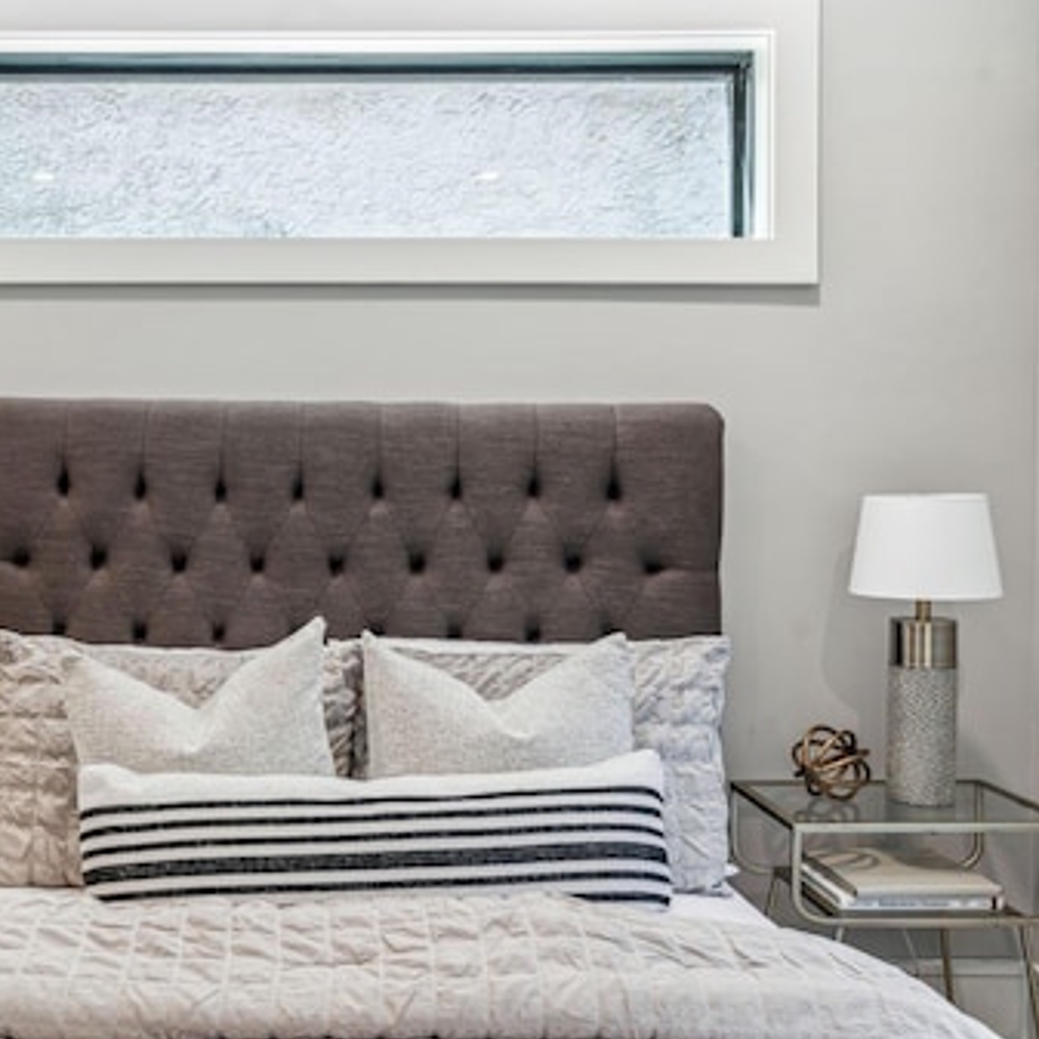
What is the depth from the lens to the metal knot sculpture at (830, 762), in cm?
273.4
